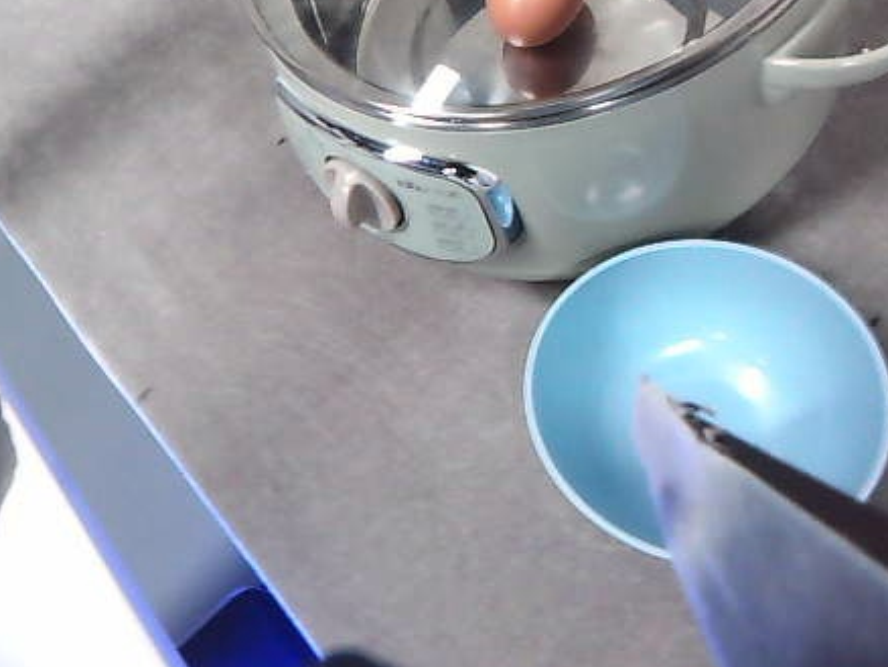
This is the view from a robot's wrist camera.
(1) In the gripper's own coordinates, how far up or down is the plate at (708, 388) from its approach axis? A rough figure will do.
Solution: Down 5in.
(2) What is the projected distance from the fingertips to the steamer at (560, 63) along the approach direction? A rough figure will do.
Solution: 12in.
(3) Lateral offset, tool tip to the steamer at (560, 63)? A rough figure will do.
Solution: Right 4in.
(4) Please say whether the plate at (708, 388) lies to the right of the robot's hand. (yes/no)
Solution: Yes.
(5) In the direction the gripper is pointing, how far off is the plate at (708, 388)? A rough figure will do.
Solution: 8in.
